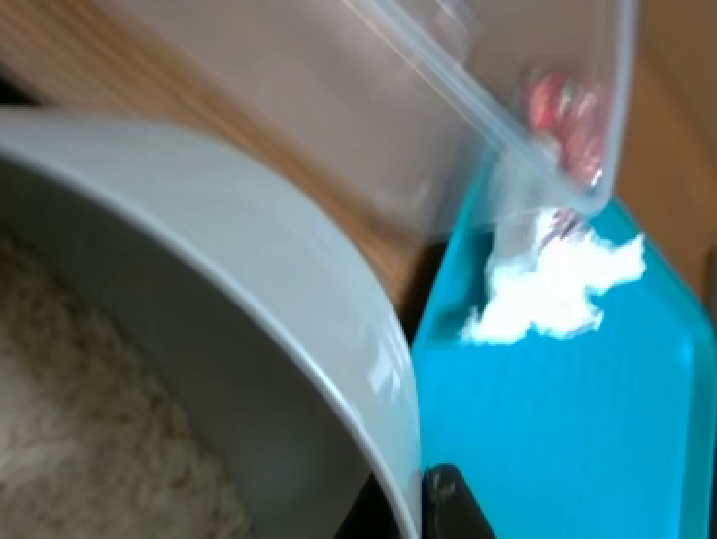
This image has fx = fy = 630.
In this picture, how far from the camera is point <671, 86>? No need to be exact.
59cm
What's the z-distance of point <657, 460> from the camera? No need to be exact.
42cm
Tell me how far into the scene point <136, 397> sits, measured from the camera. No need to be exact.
14cm
